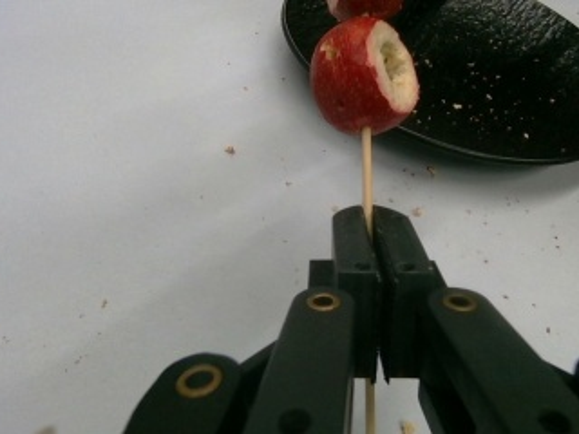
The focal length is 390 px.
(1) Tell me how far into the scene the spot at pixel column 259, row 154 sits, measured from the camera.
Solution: 18 cm
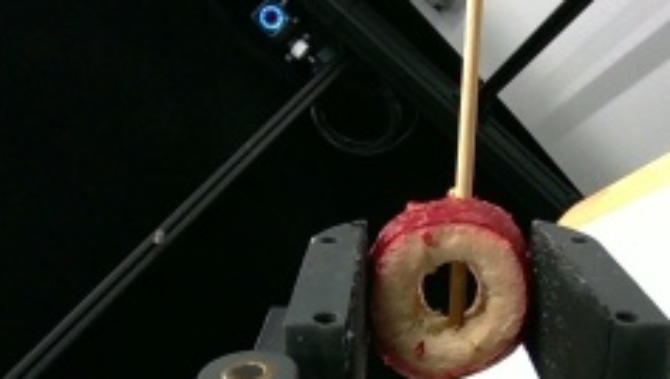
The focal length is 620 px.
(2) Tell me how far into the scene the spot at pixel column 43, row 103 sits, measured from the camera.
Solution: 130 cm
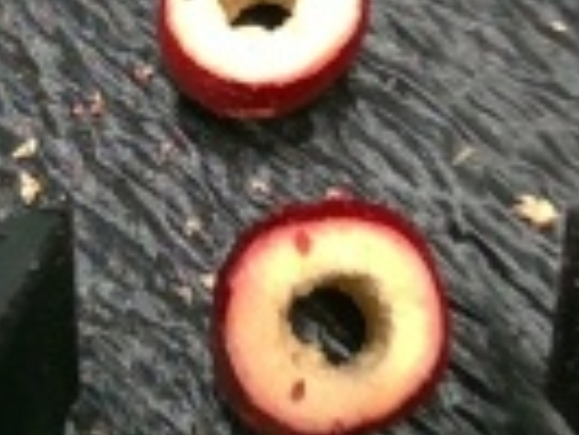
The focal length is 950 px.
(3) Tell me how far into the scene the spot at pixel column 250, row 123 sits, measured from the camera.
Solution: 14 cm
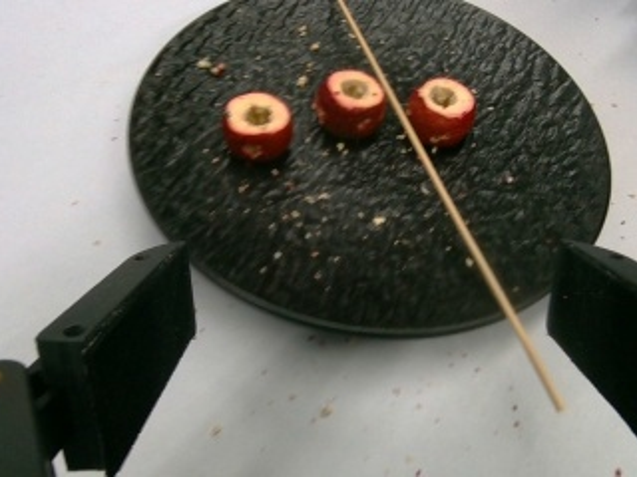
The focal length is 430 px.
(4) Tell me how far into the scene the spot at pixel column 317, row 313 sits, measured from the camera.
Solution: 14 cm
